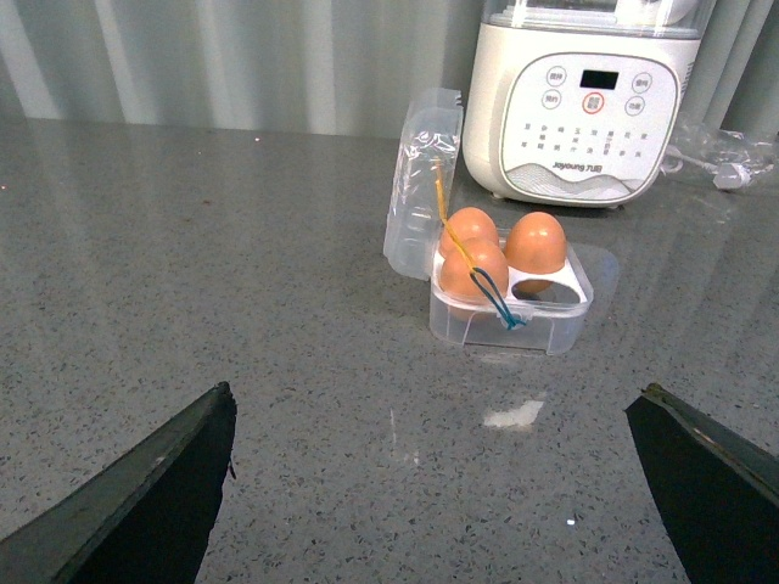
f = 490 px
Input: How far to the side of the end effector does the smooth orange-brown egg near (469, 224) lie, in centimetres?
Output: 4.4 cm to the right.
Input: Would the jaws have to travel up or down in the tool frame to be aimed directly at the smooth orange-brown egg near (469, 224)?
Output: Down.
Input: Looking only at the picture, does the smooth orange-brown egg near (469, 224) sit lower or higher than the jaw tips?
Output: Higher.
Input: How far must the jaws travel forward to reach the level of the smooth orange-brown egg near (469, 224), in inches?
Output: About 8.8 in.
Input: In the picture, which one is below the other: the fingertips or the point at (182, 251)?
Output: The fingertips.
